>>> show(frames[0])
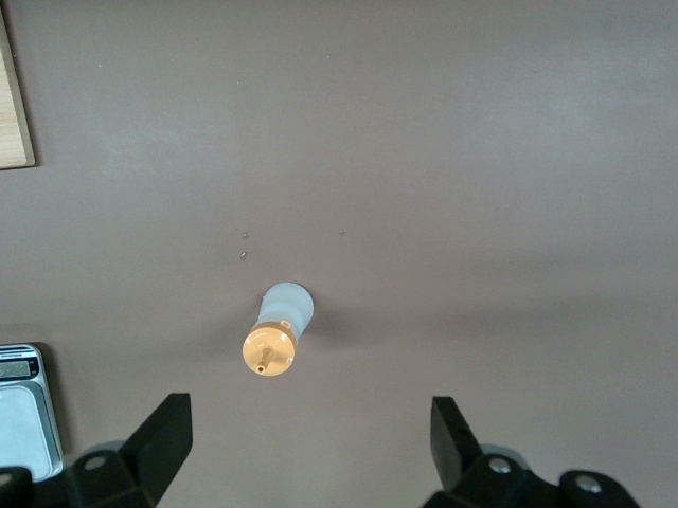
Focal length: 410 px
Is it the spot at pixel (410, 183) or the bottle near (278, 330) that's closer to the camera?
The bottle near (278, 330)
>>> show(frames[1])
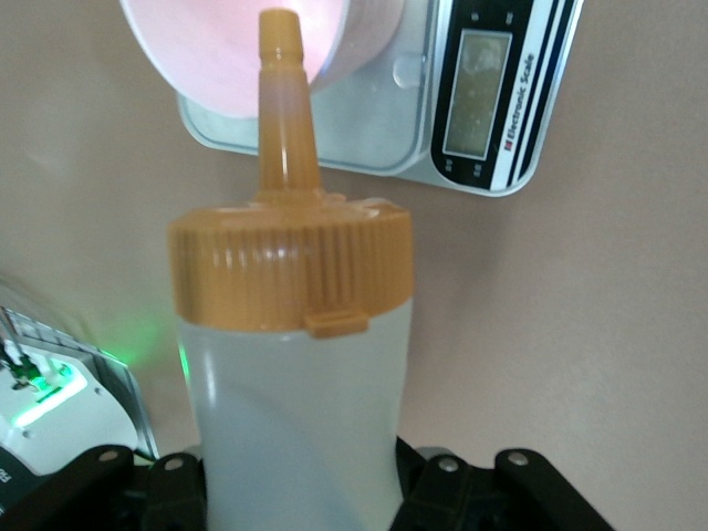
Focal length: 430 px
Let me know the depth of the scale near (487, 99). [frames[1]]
198 millimeters
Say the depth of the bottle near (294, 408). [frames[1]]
84 millimeters
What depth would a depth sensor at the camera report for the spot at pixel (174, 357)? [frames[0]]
585 millimeters
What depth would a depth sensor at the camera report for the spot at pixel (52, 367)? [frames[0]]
588 millimeters
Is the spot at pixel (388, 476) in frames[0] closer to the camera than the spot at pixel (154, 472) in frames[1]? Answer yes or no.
No
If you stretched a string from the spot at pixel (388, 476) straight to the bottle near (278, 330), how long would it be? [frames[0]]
359 millimeters
